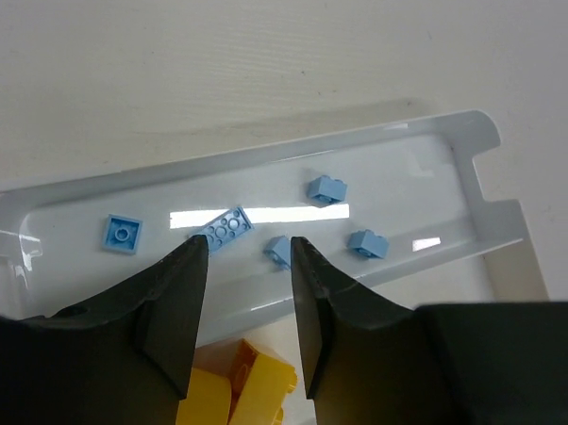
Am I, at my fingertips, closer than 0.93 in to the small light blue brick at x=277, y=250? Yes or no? no
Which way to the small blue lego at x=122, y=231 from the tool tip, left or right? left
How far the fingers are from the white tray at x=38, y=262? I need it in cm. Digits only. 10.4
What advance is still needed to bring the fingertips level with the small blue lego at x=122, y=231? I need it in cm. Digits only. 1.9
